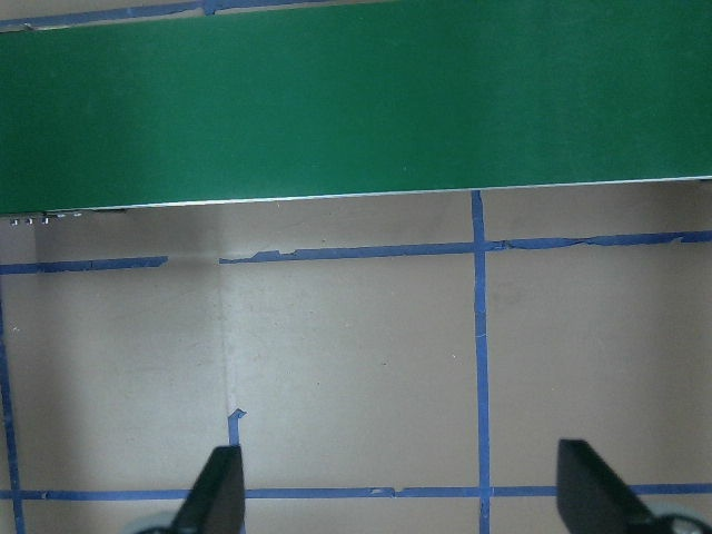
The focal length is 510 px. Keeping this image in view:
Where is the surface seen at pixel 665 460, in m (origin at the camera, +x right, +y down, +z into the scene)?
(0.290, 0.184, 0.487)

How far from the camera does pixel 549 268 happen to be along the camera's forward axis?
18.92 inches

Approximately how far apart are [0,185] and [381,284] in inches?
13.45

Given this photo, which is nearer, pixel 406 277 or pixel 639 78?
pixel 639 78

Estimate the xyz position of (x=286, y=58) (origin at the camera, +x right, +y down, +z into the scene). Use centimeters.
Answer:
(-5.9, -16.7, 41.3)

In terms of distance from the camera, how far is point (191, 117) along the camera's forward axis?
1.385ft

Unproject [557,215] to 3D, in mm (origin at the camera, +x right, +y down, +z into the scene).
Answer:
(183, -47, 476)

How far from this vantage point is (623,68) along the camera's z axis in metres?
0.40

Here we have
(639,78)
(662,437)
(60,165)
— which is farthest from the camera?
(662,437)

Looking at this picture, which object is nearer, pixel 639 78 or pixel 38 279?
pixel 639 78

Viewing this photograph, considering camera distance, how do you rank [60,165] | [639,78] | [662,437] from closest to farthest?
[639,78] < [60,165] < [662,437]

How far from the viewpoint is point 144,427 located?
0.52 metres

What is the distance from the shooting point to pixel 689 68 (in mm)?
393

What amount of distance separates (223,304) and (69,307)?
0.16m

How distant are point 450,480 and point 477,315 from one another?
6.50 inches

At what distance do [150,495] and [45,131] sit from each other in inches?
14.38

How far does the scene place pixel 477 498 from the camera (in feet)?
1.65

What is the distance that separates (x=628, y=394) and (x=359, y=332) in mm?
260

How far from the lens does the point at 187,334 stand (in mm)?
510

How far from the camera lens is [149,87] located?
0.42m

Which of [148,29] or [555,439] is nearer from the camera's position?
[148,29]

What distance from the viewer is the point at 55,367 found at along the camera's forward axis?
1.716ft

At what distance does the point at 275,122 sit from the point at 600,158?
0.847 ft
